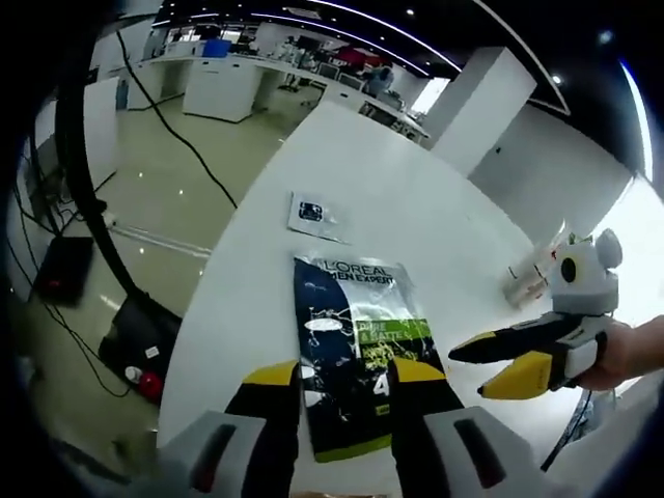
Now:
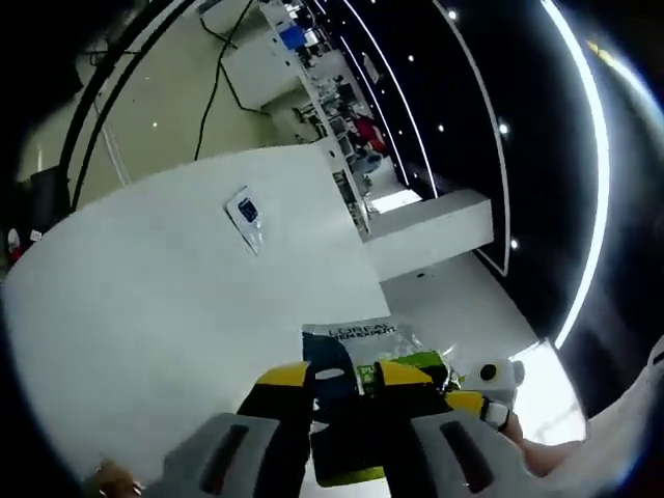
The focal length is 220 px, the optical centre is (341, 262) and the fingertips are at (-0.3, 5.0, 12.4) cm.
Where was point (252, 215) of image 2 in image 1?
[317, 212]
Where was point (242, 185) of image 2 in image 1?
[288, 195]
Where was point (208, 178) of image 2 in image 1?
[260, 209]
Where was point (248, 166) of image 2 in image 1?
[282, 172]
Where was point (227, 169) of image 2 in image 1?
[268, 189]
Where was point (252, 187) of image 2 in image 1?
[298, 189]
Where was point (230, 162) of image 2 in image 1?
[267, 179]
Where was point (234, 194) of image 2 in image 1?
[289, 209]
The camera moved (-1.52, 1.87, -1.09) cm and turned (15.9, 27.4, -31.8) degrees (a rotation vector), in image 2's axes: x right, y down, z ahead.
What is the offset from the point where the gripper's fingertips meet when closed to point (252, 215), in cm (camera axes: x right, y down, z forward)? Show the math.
In image 1: (317, 212)
Lens distortion: too large to triangulate
Depth: about 20.4 cm
Right of the camera: about -8.9 cm
Down from the camera: about -4.8 cm
From the fingertips = (right, down, depth) - fingertips = (-8.9, -4.8, 20.4) - (-0.3, 5.0, 12.4) = (-8.6, -9.8, 8.0) cm
Between the fingers? no
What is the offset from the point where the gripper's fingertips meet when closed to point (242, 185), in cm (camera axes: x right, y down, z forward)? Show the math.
In image 1: (288, 195)
Lens distortion: too large to triangulate
Depth: about 19.8 cm
Right of the camera: about -10.2 cm
Down from the camera: about -7.9 cm
From the fingertips = (right, down, depth) - fingertips = (-10.2, -7.9, 19.8) - (-0.3, 5.0, 12.4) = (-9.9, -12.9, 7.4) cm
Between the fingers? no
